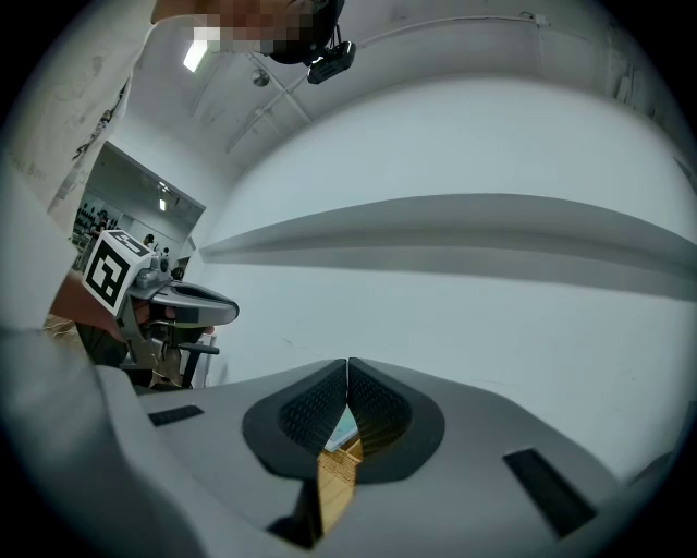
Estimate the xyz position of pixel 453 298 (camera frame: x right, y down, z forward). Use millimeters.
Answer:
(290, 60, 410)

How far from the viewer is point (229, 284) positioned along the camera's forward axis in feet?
3.816

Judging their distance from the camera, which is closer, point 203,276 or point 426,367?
point 426,367

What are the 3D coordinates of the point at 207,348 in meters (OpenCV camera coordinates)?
(-0.832, 0.424, 0.754)

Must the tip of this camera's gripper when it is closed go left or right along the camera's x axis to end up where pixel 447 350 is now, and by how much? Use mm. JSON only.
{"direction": "right", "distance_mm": 264}

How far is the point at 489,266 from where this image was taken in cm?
38.2

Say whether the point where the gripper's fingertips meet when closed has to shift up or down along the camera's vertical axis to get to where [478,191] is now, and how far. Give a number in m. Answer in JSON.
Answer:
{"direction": "up", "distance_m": 0.259}

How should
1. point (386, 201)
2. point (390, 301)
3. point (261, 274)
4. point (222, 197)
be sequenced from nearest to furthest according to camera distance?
1. point (386, 201)
2. point (390, 301)
3. point (261, 274)
4. point (222, 197)

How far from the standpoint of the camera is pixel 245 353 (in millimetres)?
771

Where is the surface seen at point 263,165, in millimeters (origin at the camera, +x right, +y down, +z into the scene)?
(-972, -1268, 1550)

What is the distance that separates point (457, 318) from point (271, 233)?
0.928 meters

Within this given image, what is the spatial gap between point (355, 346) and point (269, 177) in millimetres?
1389

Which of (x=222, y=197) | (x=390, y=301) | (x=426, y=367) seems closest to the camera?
(x=426, y=367)

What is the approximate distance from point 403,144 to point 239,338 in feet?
4.166

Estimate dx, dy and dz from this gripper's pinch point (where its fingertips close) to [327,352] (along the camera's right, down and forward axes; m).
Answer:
(-0.067, 0.212, 0.437)

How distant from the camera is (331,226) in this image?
65.1 cm

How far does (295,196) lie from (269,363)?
79.5 centimetres

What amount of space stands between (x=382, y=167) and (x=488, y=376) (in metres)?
0.700

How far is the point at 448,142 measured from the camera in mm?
415

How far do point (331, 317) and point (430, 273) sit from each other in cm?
36.7

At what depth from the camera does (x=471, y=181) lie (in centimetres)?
33.1

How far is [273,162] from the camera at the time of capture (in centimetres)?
130.7

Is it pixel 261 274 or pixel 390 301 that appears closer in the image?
pixel 390 301

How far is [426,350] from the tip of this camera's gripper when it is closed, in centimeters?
39.2

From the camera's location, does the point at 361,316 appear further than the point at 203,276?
No

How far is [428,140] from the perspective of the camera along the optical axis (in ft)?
1.512

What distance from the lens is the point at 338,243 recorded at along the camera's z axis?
69.9cm
